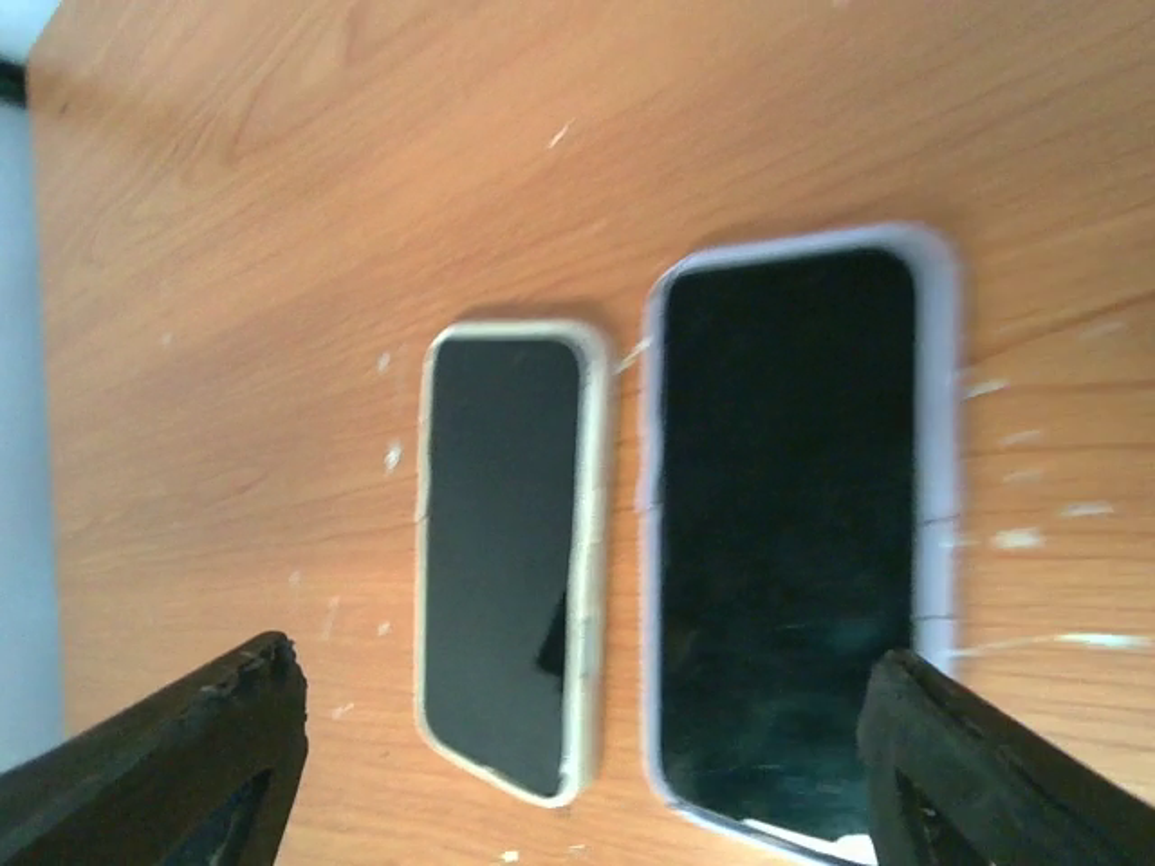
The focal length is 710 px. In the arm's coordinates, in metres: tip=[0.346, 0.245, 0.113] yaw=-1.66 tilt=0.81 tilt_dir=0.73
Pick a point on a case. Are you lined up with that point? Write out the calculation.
Case: pixel (583, 338)
Spot straight below the gripper: (828, 573)
Error right in the picture ≈ -0.069 m
Error up in the picture ≈ 0.063 m
Picture right, in the arm's axes = (cos(yaw), sin(yaw)) = (cos(-1.66), sin(-1.66)) = (-0.089, -0.996)
Picture up, in the arm's axes = (-sin(yaw), cos(yaw)) = (0.996, -0.089)
Move = error right × picture right + error up × picture up = -0.069 × (-0.089, -0.996) + 0.063 × (0.996, -0.089) = (0.069, 0.063) m
Target = tip + move = (0.346, 0.245) + (0.069, 0.063) = (0.415, 0.308) m
Distance to move = √(0.069² + 0.063²) = 0.093 m
Lined up (within 0.02 m)? 0.093 ≥ 0.02, so no
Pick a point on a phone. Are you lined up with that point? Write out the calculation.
Phone: pixel (800, 477)
Spot straight below the gripper: (828, 573)
Error right in the picture ≈ -0.006 m
Error up in the picture ≈ 0.023 m
Picture right, in the arm's axes = (cos(yaw), sin(yaw)) = (cos(-1.66), sin(-1.66)) = (-0.089, -0.996)
Picture up, in the arm's axes = (-sin(yaw), cos(yaw)) = (0.996, -0.089)
Move = error right × picture right + error up × picture up = -0.006 × (-0.089, -0.996) + 0.023 × (0.996, -0.089) = (0.023, 0.004) m
Target = tip + move = (0.346, 0.245) + (0.023, 0.004) = (0.369, 0.249) m
Distance to move = √(0.023² + 0.004²) = 0.023 m
Lined up (within 0.02 m)? 0.023 ≥ 0.02, so no
